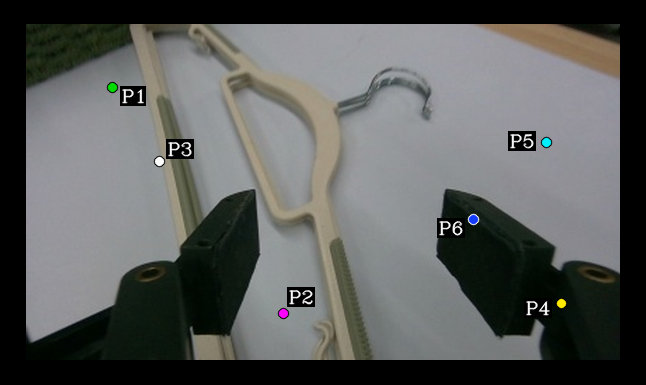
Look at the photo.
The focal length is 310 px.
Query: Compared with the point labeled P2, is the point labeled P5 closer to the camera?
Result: no
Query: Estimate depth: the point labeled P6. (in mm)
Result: I'd say 84 mm.
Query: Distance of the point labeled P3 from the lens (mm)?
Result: It's roughly 226 mm from the lens.
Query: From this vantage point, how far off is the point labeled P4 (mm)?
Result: Roughly 63 mm.
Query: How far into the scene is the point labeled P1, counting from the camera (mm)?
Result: Depth: 279 mm.
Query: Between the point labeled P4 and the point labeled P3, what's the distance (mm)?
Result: roughly 241 mm
